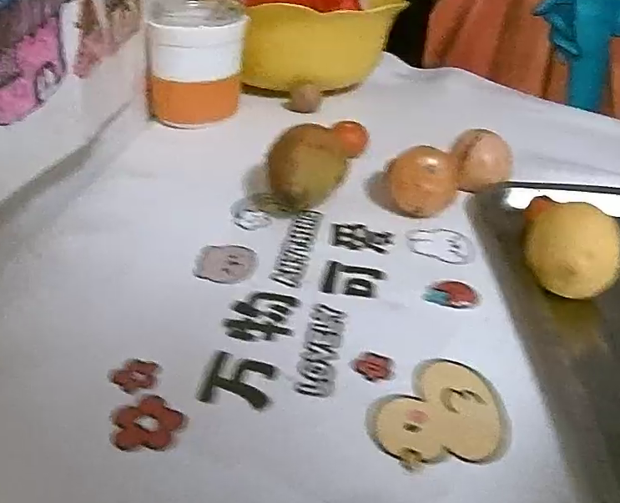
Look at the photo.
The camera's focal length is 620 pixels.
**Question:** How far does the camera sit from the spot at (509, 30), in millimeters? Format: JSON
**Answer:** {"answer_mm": 906}

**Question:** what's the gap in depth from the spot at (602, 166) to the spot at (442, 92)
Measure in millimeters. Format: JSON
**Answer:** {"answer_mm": 129}

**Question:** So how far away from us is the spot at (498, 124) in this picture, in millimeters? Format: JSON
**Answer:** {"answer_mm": 587}

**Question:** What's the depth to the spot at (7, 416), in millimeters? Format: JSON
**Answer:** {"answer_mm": 239}

